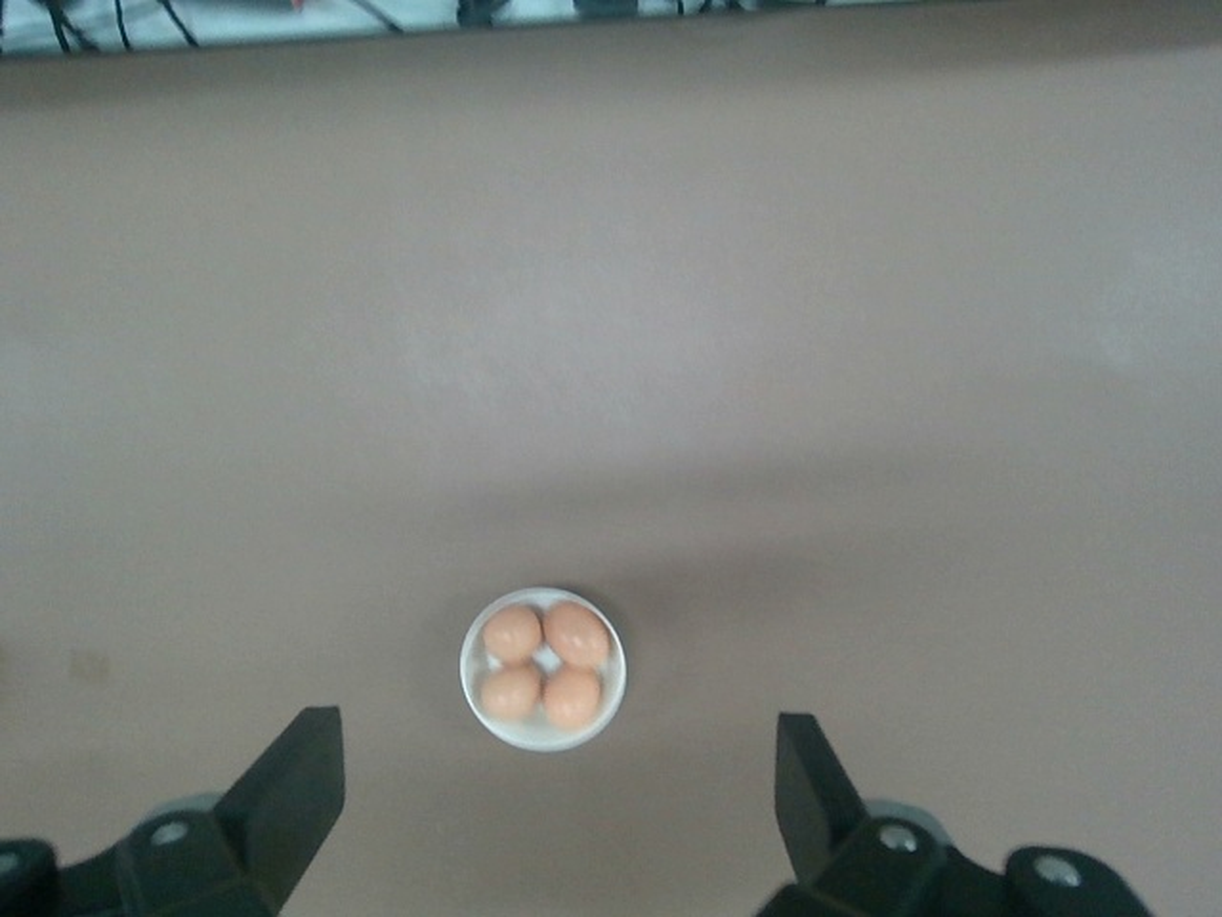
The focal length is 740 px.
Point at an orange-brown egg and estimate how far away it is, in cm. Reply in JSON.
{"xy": [575, 688], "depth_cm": 54.1}
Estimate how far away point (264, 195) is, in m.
0.549
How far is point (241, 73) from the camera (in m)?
0.541
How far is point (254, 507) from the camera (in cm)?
57.0
